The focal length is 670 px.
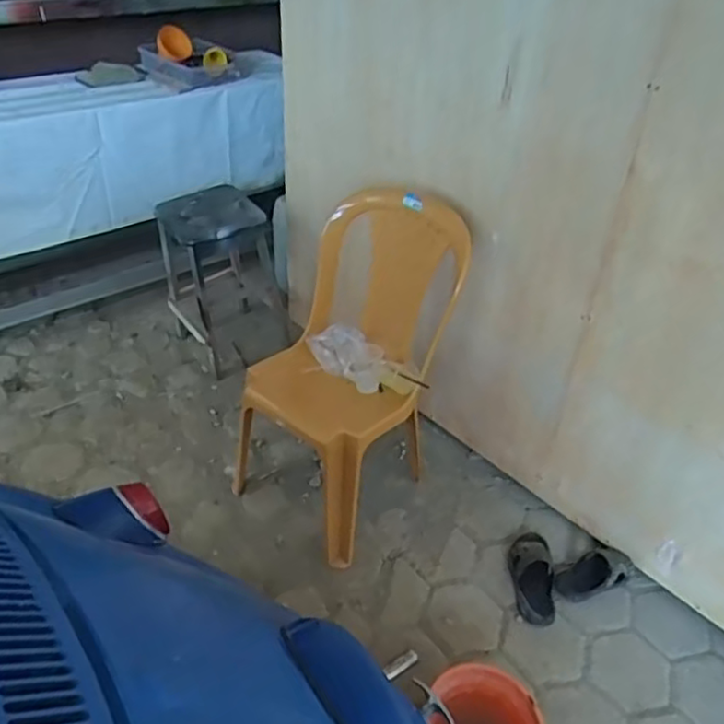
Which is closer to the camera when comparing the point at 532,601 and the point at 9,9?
the point at 532,601

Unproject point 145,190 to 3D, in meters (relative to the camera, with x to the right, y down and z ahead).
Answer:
(-0.753, -0.599, 2.333)

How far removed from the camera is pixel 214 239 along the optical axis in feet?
6.441

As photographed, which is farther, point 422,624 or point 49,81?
point 49,81

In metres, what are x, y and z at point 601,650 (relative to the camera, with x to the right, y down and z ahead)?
(0.569, 0.687, 1.592)

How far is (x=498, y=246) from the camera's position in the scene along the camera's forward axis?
1.706m

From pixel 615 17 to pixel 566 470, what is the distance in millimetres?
1106

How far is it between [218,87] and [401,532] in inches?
64.16

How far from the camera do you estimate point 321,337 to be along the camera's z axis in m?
1.822

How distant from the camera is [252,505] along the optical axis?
6.150 feet

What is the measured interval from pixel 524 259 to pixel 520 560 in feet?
2.575

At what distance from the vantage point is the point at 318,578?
1714 millimetres

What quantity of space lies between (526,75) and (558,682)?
1.373m

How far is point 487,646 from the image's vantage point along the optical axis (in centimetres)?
159.8

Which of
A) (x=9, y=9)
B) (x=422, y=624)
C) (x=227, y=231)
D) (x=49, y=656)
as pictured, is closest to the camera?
(x=49, y=656)

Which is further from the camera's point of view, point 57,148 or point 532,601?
point 57,148

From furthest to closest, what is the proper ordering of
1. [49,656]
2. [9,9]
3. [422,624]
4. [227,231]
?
[9,9] → [227,231] → [422,624] → [49,656]

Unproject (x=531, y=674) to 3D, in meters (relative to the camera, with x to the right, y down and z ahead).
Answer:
(0.392, 0.726, 1.552)

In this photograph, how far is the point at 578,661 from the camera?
1582 mm

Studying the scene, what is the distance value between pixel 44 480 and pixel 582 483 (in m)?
1.543

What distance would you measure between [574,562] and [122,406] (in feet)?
4.799

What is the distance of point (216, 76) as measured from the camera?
2.322 metres

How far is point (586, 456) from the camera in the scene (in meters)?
1.748
